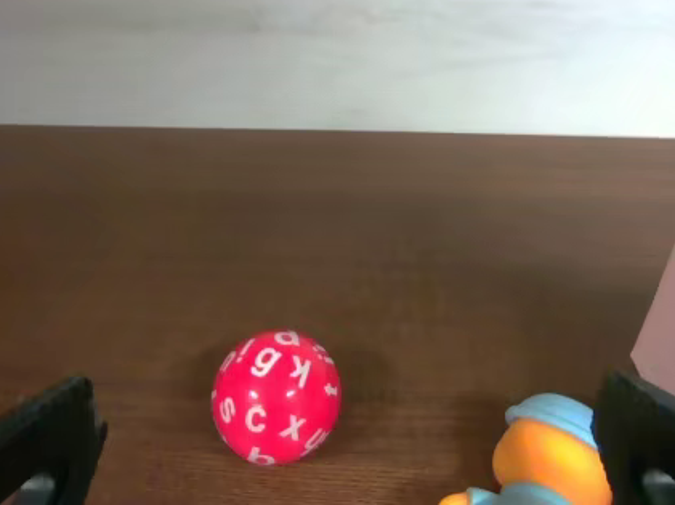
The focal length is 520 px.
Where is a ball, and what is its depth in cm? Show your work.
Position in the image: (278, 382)
Edges: (276, 332), (276, 464)
Apparent size = 464 - 332 = 132 px
True size: about 6.0 cm
Depth = focal length * true size / apparent size = 520 * 6.0 / 132 = 23.6 cm
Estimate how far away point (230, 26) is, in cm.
57.7
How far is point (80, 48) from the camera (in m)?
0.602
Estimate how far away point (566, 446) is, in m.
0.221
